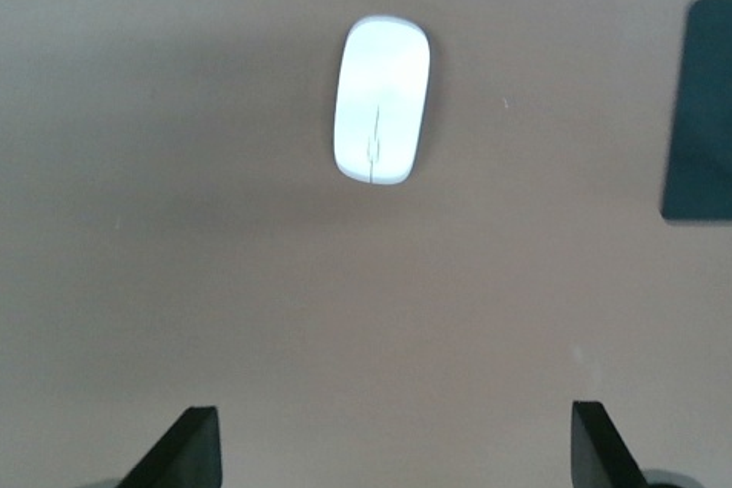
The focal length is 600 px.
Only counting the approach direction, the mouse is forward of the fingertip plane by 9.8 inches.
With the gripper as reference, the mouse sits to the left.
Seen from the wrist camera, the mouse sits off the gripper axis vertically, at 4.9 inches up.
